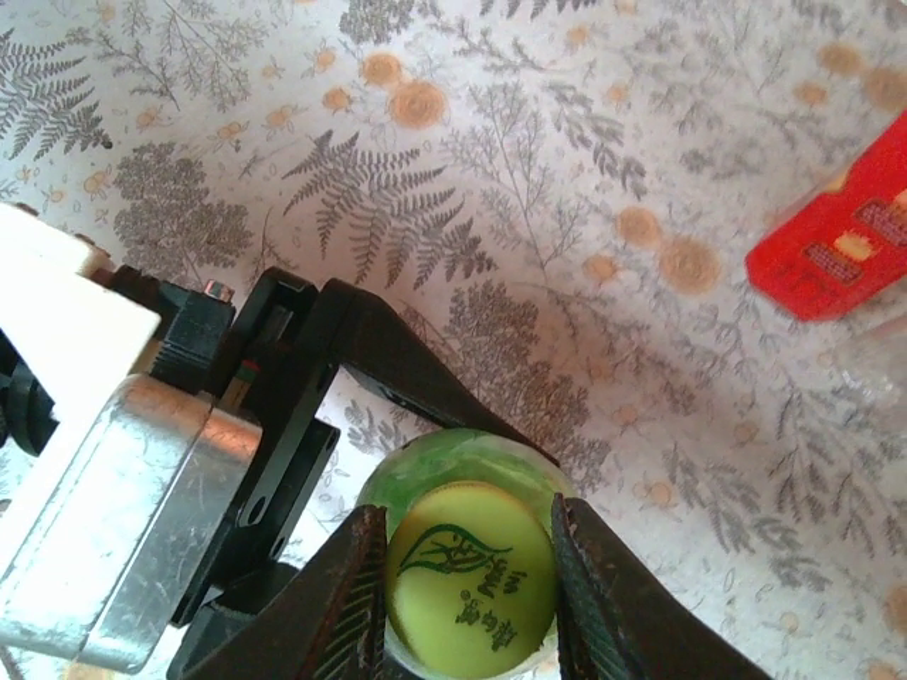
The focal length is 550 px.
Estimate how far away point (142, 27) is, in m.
0.416
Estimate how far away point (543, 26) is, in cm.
40.5
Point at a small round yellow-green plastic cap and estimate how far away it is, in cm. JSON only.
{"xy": [471, 581], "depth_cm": 8.6}
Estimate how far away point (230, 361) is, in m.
0.147
